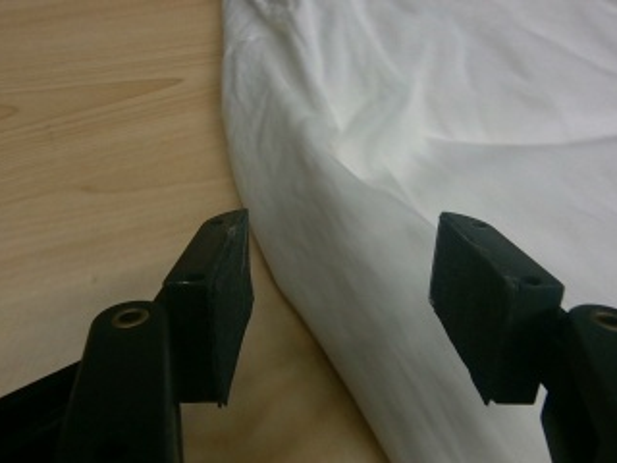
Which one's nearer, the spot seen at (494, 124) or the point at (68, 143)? point at (68, 143)
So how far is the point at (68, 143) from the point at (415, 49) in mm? 192
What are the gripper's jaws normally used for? They are used for grasping and holding objects.
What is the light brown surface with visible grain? A wood or wood-look surface.
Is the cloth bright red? No, it's white.
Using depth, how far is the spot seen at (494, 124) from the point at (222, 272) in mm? 194
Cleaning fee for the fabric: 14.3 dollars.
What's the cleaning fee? The cleaning fee is 14.3 dollars.
